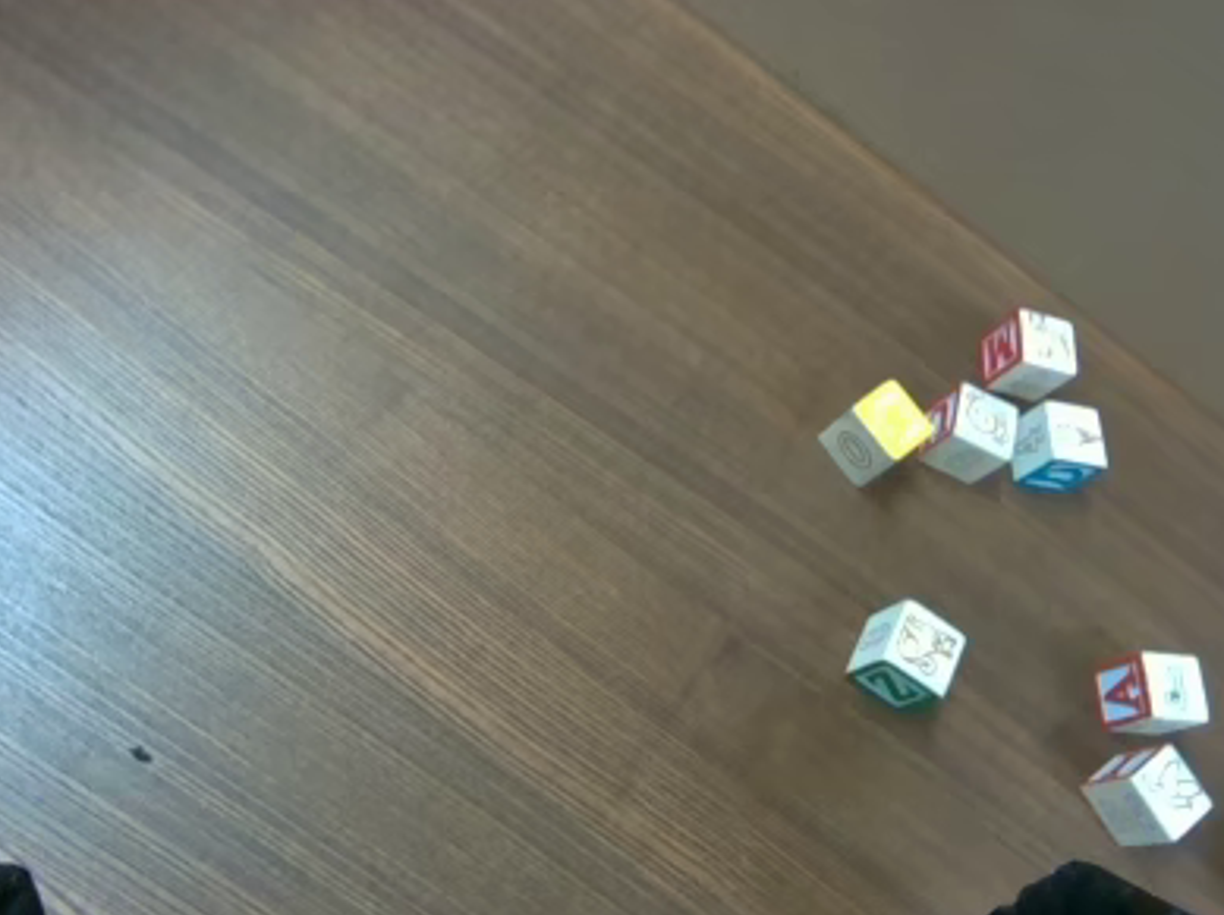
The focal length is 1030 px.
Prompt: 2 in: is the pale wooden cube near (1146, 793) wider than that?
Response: No

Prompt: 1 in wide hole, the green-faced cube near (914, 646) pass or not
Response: No

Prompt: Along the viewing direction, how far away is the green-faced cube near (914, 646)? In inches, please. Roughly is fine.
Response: Roughly 16 in

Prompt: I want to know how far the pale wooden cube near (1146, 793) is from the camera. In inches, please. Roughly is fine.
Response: Roughly 16 in

